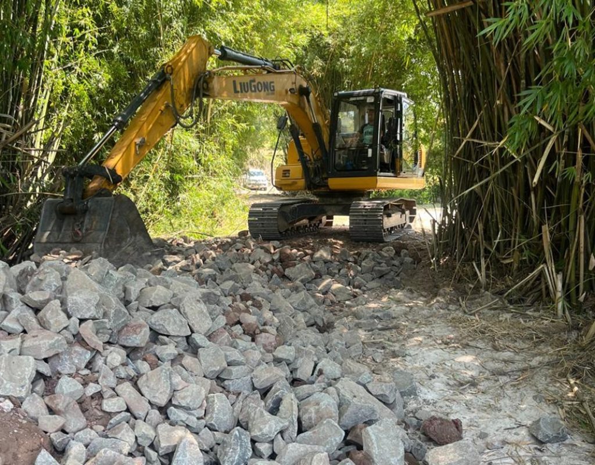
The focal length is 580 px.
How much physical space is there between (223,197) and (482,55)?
5629 millimetres

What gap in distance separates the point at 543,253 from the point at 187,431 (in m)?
2.50

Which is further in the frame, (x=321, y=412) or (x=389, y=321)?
(x=389, y=321)

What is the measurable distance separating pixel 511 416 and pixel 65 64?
202 inches

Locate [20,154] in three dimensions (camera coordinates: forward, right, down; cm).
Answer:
(471, -226, -63)

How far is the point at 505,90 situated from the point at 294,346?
80.8 inches

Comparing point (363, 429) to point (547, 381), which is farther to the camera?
point (547, 381)

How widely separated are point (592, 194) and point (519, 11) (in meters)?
1.36

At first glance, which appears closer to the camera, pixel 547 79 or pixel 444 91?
pixel 547 79

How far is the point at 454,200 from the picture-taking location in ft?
13.3

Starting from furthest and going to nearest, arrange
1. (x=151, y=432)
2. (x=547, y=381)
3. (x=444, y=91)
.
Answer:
(x=444, y=91) > (x=547, y=381) > (x=151, y=432)

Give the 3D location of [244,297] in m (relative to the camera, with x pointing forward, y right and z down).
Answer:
(3.33, -0.31, 0.38)

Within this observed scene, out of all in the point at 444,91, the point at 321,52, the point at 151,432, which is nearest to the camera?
the point at 151,432

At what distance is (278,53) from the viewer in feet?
36.0

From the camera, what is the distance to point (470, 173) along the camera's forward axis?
13.1 ft

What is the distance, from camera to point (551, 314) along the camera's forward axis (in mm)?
3287

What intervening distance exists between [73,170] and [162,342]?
2.48m

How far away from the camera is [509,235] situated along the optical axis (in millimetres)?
3727

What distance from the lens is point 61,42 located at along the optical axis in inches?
212

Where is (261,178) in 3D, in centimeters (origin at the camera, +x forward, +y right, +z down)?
(2083, -128, -195)

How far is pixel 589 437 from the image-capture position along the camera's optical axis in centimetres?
218

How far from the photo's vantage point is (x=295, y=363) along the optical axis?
2521 millimetres

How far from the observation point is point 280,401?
7.04 ft
